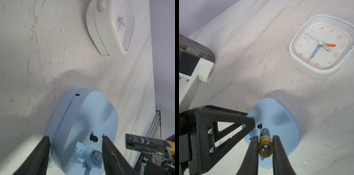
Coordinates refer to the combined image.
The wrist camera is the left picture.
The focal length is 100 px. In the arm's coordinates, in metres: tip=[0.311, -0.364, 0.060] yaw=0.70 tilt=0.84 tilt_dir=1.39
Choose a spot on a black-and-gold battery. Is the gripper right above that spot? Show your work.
Black-and-gold battery: at (151, 144)
Going straight down, the gripper lands at: (76, 141)
Gap right in the image ≈ 0.053 m
Gap up in the image ≈ -0.001 m
Image right, in the arm's axes = (cos(yaw), sin(yaw)) = (cos(0.70), sin(0.70)) = (0.765, 0.644)
Image up, in the arm's axes = (-sin(yaw), cos(yaw)) = (-0.644, 0.765)
Move = gap right × image right + gap up × image up = 0.053 × (0.765, 0.644) + (-0.001) × (-0.644, 0.765) = (0.041, 0.033) m
New position = tip + move = (0.311, -0.364) + (0.041, 0.033) = (0.352, -0.331) m
Length of the move = √(0.041² + 0.033²) = 0.053 m
Lined up (within 0.02 m)? 0.053 ≥ 0.02, so no
